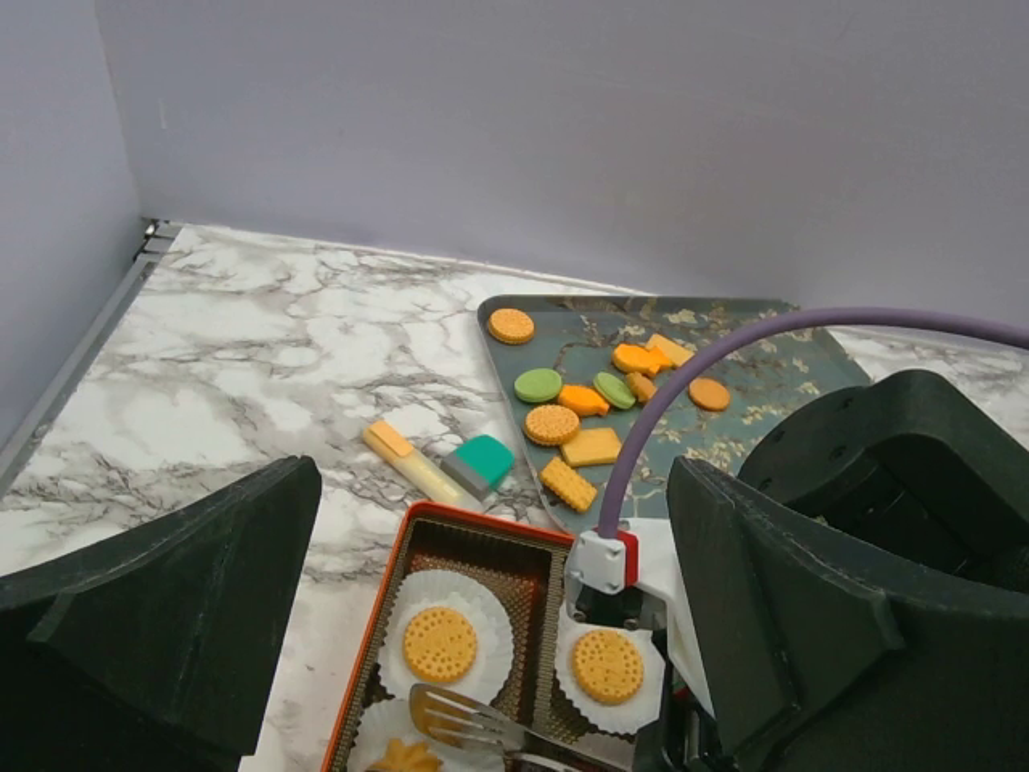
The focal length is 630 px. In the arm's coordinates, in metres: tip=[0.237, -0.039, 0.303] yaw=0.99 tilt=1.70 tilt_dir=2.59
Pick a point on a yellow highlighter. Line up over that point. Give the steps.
Yellow highlighter: at (380, 435)
Spot straight below the gripper: below the image
Error right in the image ~ -0.048 m
Error up in the image ~ 0.257 m
Image right, in the arm's axes = (cos(yaw), sin(yaw)) = (cos(0.99), sin(0.99)) = (0.549, 0.836)
Image up, in the arm's axes = (-sin(yaw), cos(yaw)) = (-0.836, 0.549)
Move = error right * image right + error up * image up = -0.048 * (0.549, 0.836) + 0.257 * (-0.836, 0.549) = (-0.241, 0.101) m
Target = tip + move = (0.237, -0.039) + (-0.241, 0.101) = (-0.004, 0.062) m
Distance to move = sqrt((-0.241)**2 + 0.101**2) = 0.261 m
Lined up before moving (within 0.02 m)? 0.261 >= 0.02, so no
